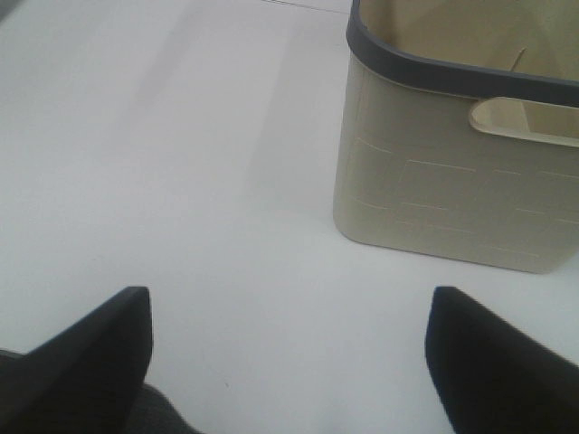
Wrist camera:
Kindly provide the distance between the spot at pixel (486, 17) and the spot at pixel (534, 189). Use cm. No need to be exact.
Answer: approx. 23 cm
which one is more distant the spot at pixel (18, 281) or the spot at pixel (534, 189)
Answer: the spot at pixel (18, 281)
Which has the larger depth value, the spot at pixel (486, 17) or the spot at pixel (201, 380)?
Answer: the spot at pixel (486, 17)
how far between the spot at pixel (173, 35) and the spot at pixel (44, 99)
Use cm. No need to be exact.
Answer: approx. 19 cm
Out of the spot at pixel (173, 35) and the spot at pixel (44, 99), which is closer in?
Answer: the spot at pixel (44, 99)
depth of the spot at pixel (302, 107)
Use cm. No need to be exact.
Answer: approx. 55 cm
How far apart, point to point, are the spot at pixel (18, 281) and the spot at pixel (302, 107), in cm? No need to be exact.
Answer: approx. 35 cm
